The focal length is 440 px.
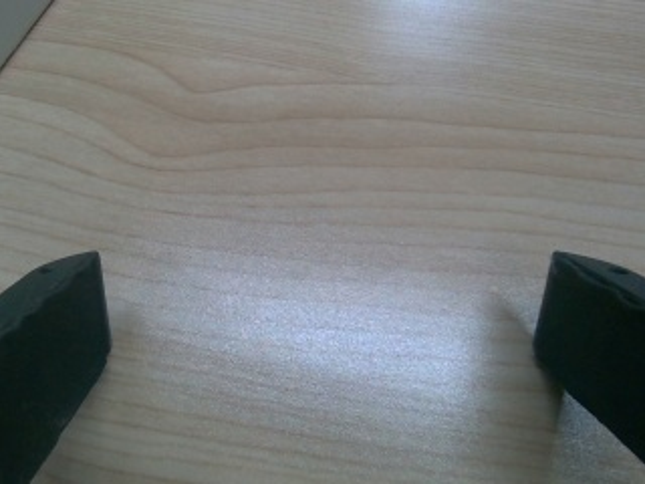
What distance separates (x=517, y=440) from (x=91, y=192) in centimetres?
11.7

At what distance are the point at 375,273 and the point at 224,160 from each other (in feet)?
0.168

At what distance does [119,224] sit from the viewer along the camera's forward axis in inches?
4.26

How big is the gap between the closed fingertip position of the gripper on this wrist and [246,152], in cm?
3.8

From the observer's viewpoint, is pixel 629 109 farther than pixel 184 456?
Yes

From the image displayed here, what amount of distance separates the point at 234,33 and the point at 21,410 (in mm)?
126

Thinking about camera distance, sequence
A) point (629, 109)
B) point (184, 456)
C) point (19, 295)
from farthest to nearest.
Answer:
point (629, 109) > point (184, 456) > point (19, 295)

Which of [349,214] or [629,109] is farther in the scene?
[629,109]

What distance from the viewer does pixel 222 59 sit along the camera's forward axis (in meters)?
0.136

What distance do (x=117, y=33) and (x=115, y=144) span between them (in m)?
0.046

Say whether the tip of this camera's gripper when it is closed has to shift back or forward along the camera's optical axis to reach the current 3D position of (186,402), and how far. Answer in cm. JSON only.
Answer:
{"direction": "back", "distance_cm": 2.1}

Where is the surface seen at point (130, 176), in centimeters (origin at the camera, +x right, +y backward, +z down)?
(-5.2, -11.5, -1.8)

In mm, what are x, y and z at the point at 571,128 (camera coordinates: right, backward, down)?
(72, -134, -33)

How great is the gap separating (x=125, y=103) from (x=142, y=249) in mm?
49

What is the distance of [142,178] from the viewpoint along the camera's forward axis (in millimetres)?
115

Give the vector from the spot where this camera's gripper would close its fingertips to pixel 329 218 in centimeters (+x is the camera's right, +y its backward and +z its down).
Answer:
(0.3, -0.2, -1.2)

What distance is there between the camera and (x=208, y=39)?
5.49 inches

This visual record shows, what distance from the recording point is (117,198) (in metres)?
0.112

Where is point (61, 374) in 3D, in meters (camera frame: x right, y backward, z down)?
(-0.042, -0.066, 0.021)

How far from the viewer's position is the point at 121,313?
0.323 ft

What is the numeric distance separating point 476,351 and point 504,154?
0.190 ft

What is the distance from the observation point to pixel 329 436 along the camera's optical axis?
92 mm

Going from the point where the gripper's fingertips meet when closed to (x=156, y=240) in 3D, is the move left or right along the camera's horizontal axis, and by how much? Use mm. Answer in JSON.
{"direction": "left", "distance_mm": 40}

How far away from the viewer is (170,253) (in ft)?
0.349

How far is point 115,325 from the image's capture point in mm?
97

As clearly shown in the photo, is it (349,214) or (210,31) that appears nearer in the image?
(349,214)

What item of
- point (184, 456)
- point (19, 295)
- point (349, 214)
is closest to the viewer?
point (19, 295)
